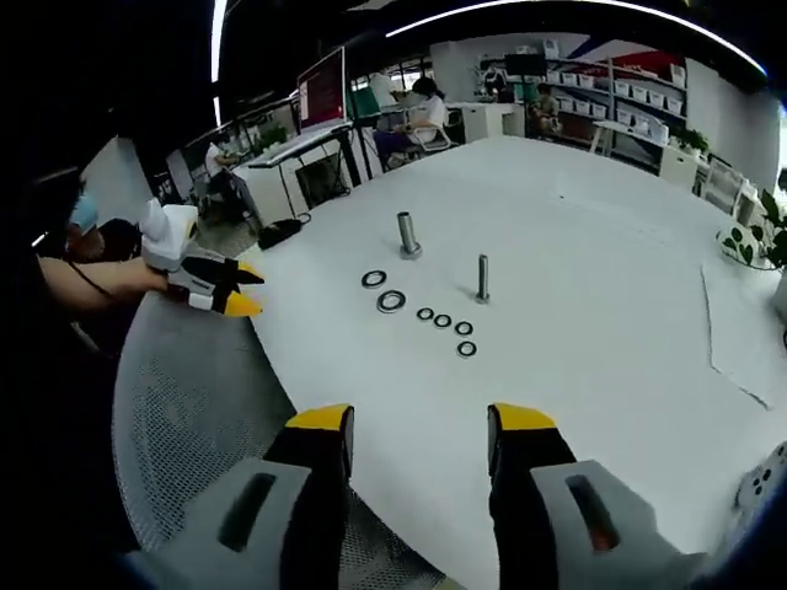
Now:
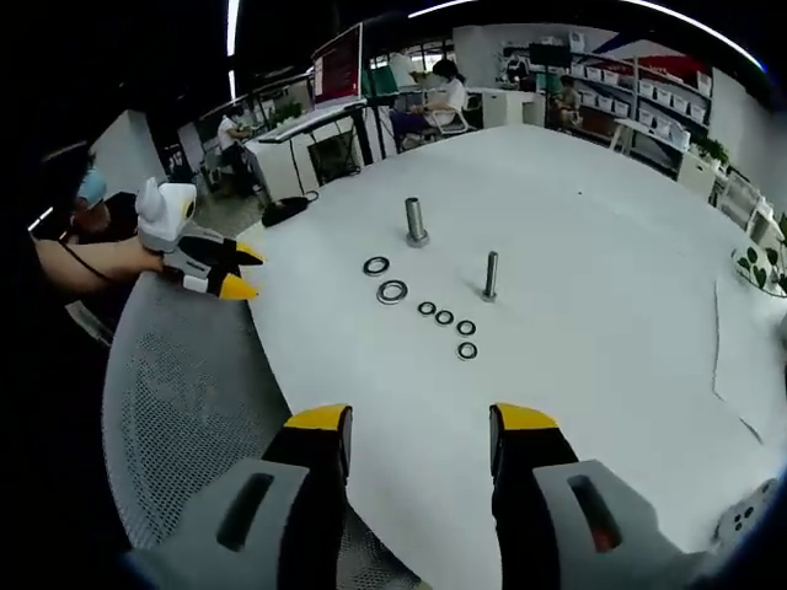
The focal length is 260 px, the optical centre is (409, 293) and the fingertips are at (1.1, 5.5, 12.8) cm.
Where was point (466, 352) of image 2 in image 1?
[465, 350]
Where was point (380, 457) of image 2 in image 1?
[382, 459]
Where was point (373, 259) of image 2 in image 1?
[370, 273]
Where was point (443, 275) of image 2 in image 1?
[437, 283]
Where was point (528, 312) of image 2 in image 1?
[520, 310]
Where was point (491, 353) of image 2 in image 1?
[489, 350]
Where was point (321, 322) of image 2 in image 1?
[324, 334]
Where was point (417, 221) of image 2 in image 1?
[409, 235]
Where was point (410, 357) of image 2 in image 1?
[412, 359]
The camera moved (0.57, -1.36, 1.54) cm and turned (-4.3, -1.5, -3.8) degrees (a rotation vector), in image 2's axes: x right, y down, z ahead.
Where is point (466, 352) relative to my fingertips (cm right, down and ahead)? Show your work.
In image 1: (465, 350)
Lens distortion: small
Corrected for the turn = (465, 350) rotated by (4.3, 1.5, 3.8) degrees = (468, 334)
Disparity in y = 334 − 352 = -18 px
Pixels from centre = 334 − 293 = 41 px
Depth = (focal length × move down − pixels from centre × move ahead) ÷ disparity = (260 × (-1.36) − 41 × 1.54) ÷ (-18) = (-353.6 − 63.14) ÷ (-18) = -416.74 ÷ (-18) = 23.2 cm
Right of the camera ≈ 5.2 cm
Down from the camera ≈ 5.5 cm
Offset = (right, down, depth) − fingertips = (5.2, 5.5, 23.2) − (1.1, 5.5, 12.8) = (4.1, 0.0, 10.4) cm
Between the fingers? no
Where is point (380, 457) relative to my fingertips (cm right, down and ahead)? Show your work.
In image 1: (382, 459)
Lens distortion: too large to triangulate
Depth by eye ≈ 17.7 cm
Right of the camera ≈ -2.3 cm
Down from the camera ≈ 13.2 cm
Offset = (right, down, depth) − fingertips = (-2.3, 13.2, 17.7) − (1.1, 5.5, 12.8) = (-3.4, 7.7, 4.9) cm
Between the fingers? no
